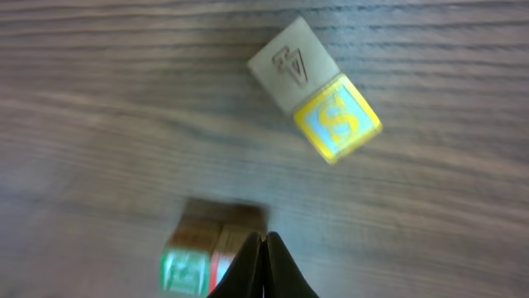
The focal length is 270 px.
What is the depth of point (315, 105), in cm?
11.8
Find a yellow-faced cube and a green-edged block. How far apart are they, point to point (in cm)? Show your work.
Yellow-faced cube: at (339, 123), depth ~ 11.9 cm
Green-edged block: at (184, 263), depth ~ 15.3 cm
Gap in the image plane ~ 11.0 cm
Depth gap = 15.3 - 11.9 = 3.4 cm
Total distance = sqrt(gap in the image plane**2 + depth gap**2) = sqrt(11.0**2 + 3.4**2) = 11.5 cm
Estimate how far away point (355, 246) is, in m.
0.173
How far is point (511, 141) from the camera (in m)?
0.145
